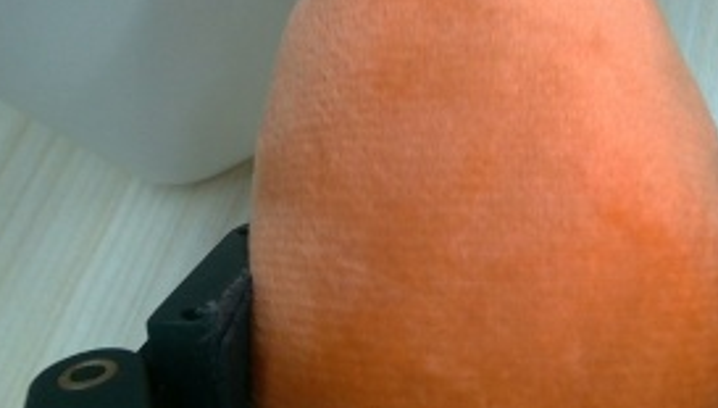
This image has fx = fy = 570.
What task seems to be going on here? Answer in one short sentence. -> The gripper seems to be picking up or holding a soft item.
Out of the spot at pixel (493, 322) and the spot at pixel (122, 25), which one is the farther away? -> spot at pixel (122, 25)
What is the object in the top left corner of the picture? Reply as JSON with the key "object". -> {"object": "smooth white or pale grey object with a rounded corner"}
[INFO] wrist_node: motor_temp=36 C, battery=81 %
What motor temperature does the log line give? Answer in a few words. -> 36 C
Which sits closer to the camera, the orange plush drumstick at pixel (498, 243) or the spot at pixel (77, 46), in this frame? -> orange plush drumstick
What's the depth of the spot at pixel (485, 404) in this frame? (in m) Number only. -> 0.061
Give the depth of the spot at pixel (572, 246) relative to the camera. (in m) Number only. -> 0.062
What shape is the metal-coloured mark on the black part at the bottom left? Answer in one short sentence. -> It is shaped like a ring.
